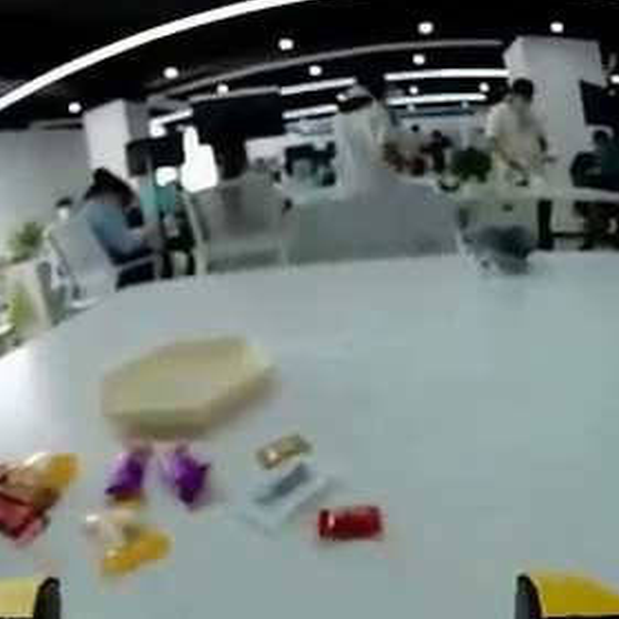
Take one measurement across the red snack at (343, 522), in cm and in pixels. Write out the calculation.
True size ≈ 4.3 cm
Endpoints: (318, 522), (382, 522)
Size in pixels = 382 - 318 = 64 px
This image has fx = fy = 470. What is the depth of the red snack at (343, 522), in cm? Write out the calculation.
Depth = focal length × true size / size in pixels = 470 × 4.3 / 64 = 31.6 cm
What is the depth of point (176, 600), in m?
0.27
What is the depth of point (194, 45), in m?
4.50
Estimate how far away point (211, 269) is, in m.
2.33
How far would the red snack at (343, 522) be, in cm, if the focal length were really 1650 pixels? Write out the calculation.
Depth = focal length × true size / size in pixels = 1650 × 4.3 / 64 = 110.9 cm
